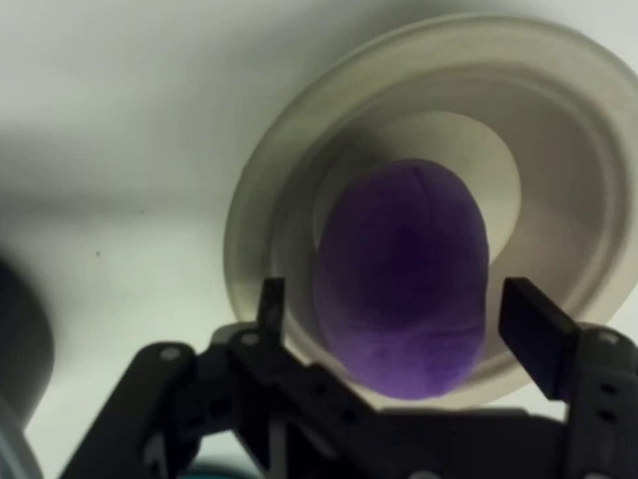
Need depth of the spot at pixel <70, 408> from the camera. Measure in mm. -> About 233 millimetres
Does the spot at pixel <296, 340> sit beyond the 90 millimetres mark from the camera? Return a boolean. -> True
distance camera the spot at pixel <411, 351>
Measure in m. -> About 0.145 metres
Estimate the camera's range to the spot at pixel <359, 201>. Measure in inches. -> About 5.8 inches
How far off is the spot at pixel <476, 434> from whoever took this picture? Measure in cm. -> About 9.2 centimetres
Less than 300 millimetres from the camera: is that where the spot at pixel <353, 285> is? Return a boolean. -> True
